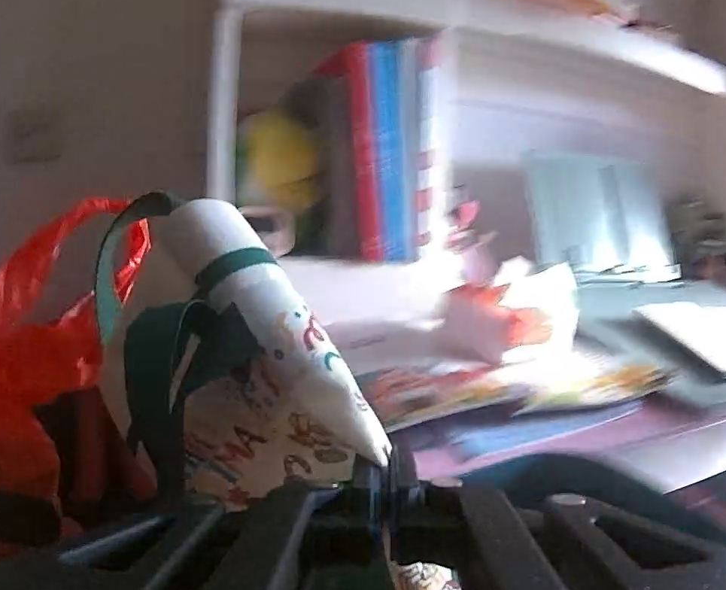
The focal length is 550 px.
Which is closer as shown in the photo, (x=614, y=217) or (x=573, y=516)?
(x=573, y=516)

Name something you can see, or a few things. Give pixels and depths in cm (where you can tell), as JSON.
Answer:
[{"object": "crumpled wrapper", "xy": [511, 312], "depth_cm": 51.5}, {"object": "red bag", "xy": [15, 365]}, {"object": "desk", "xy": [662, 433], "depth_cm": 45.7}]

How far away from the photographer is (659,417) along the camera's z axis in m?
0.472

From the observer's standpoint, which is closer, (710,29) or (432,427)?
(432,427)

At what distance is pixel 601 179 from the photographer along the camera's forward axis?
926mm

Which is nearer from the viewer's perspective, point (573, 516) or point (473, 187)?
point (573, 516)

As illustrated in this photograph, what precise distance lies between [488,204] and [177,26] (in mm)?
588

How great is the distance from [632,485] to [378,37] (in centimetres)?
66.1

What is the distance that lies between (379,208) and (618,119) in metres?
0.648

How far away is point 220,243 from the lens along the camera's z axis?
0.145 m

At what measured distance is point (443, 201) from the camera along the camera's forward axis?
73.9 cm

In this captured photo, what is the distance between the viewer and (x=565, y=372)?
52.8cm

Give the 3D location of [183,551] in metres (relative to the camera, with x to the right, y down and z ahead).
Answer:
(-0.026, 0.036, 0.071)

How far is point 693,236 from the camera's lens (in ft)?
3.431

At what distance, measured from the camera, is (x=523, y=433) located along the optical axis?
42.5cm

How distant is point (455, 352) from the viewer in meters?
0.540

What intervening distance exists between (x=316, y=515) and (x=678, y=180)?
1.280 m

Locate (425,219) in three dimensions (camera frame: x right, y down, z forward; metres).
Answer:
(0.081, -0.100, 0.726)
